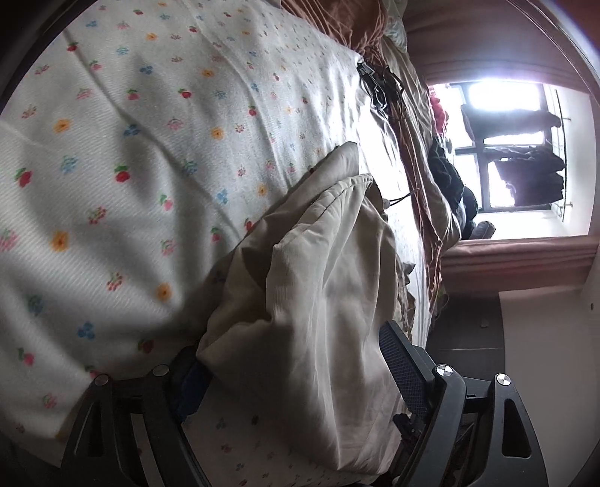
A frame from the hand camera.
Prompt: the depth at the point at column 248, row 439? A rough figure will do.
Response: 11 cm.

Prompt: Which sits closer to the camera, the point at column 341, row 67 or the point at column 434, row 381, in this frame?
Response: The point at column 434, row 381.

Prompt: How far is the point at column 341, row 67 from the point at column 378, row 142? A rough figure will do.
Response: 20 cm.

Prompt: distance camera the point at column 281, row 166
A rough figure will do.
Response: 15 cm.

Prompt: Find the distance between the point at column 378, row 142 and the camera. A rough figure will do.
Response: 48 cm.

